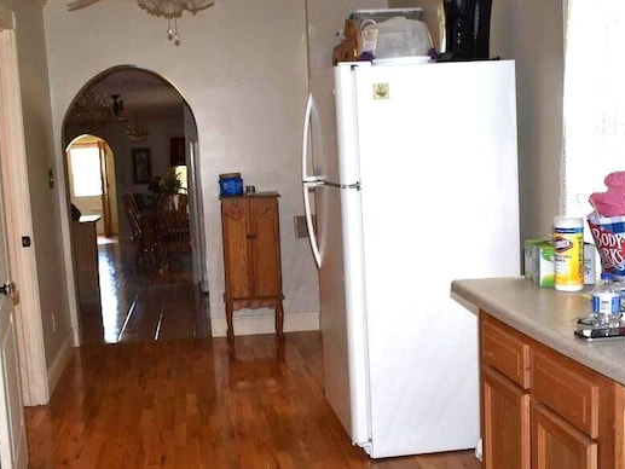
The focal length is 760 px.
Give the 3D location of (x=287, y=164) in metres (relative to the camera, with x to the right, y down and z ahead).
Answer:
(-0.20, -0.55, 5.95)

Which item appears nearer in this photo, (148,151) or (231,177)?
(231,177)

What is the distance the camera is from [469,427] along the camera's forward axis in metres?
3.46

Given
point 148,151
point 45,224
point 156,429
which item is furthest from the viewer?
point 148,151

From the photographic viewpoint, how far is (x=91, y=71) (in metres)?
5.67

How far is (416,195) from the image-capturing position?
334 centimetres

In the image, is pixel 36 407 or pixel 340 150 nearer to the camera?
pixel 340 150

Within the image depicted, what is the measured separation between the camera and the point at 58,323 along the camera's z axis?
207 inches

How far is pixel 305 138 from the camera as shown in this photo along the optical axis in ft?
12.2

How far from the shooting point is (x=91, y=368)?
5186 millimetres

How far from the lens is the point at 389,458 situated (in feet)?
11.3

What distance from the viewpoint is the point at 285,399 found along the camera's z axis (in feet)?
14.3

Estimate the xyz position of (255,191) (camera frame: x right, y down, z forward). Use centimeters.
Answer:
(-44, -34, 592)

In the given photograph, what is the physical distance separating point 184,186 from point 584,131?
11928 mm

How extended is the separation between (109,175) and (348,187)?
1366cm

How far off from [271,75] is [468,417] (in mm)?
3336

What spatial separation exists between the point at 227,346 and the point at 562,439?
3.91m

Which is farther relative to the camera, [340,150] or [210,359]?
[210,359]

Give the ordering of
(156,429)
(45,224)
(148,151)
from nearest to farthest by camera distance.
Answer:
(156,429)
(45,224)
(148,151)

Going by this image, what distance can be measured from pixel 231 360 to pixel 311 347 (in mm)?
617

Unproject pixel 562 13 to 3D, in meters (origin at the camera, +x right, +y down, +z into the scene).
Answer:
(0.98, -0.87, 3.03)

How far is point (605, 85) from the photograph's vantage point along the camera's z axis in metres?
2.68

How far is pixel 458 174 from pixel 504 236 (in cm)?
35
